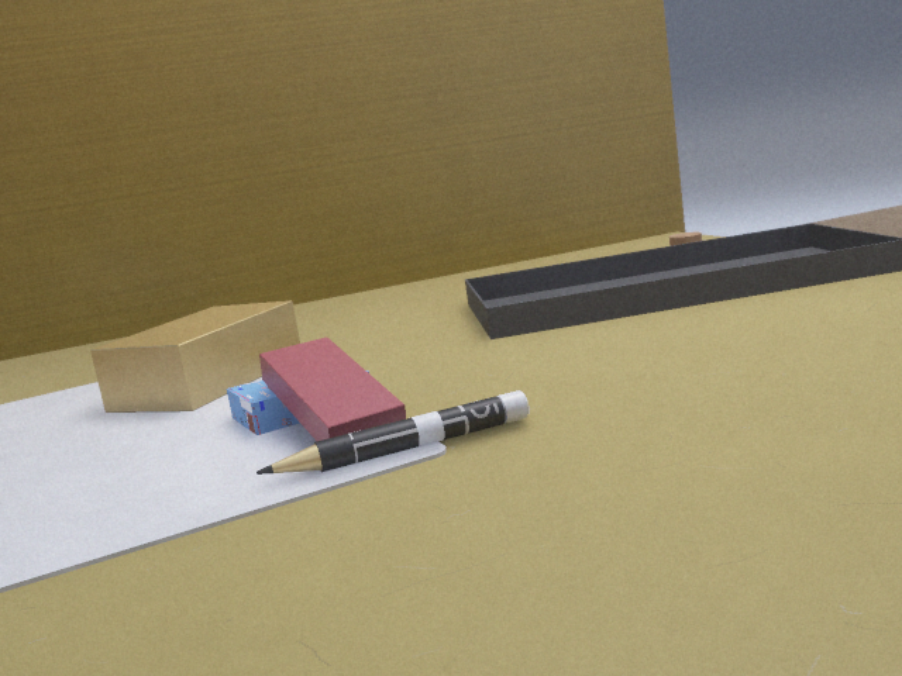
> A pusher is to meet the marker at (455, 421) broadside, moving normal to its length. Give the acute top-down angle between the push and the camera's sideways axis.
71 deg
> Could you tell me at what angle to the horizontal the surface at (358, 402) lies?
14 deg
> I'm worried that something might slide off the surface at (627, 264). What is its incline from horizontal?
90 deg
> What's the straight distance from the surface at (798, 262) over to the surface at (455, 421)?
0.38 m
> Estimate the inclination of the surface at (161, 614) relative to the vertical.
90 deg
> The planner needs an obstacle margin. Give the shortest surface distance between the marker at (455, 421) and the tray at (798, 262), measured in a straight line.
0.21 m
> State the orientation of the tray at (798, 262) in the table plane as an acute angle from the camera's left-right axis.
5 deg
